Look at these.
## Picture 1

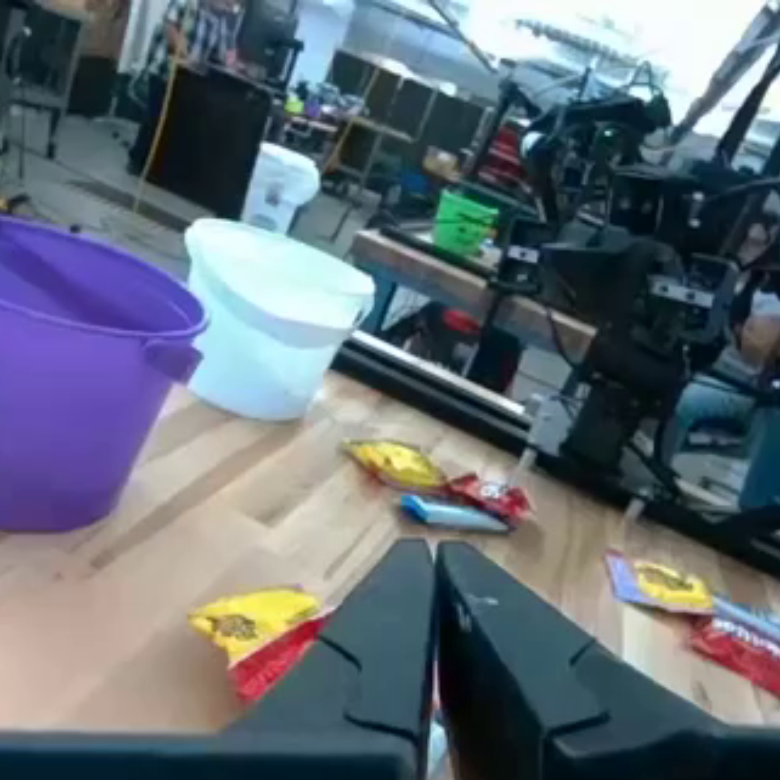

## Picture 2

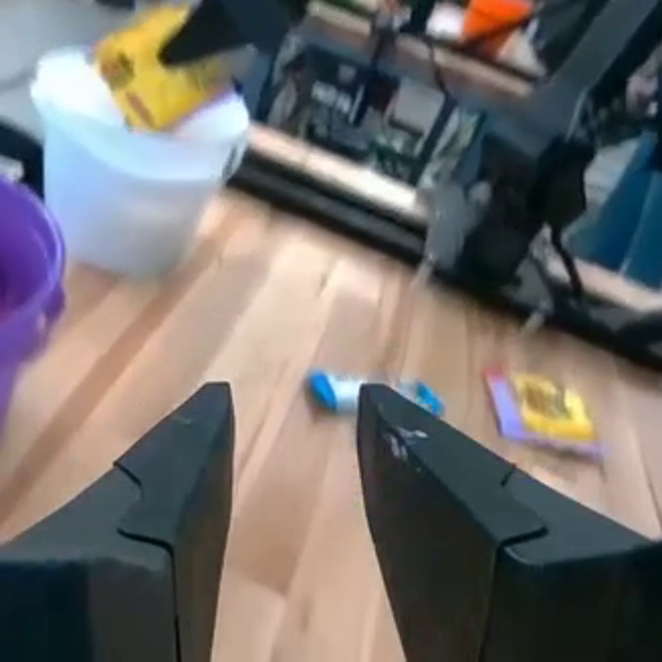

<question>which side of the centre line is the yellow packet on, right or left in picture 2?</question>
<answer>Left</answer>
